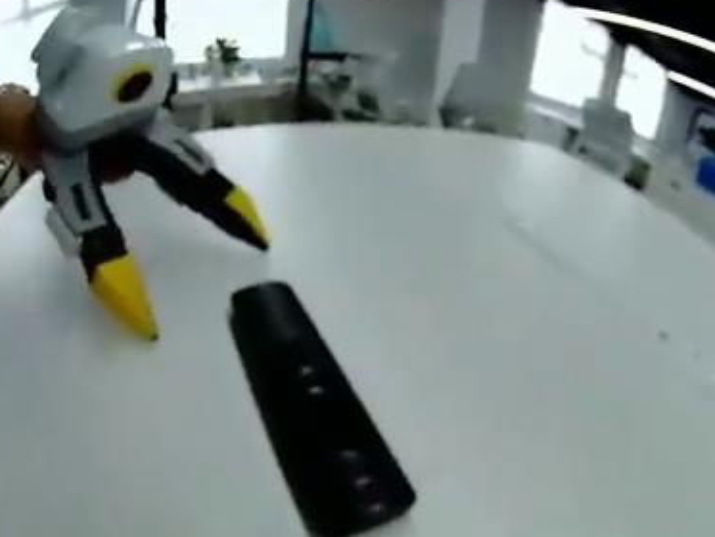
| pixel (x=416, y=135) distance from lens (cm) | 75.3 |
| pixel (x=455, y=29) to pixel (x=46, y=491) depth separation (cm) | 292.1 |
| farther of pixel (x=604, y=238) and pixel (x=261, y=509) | pixel (x=604, y=238) |
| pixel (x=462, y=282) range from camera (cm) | 28.4 |
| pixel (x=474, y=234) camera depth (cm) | 36.2 |
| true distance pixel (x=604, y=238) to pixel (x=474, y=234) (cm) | 20.1 |
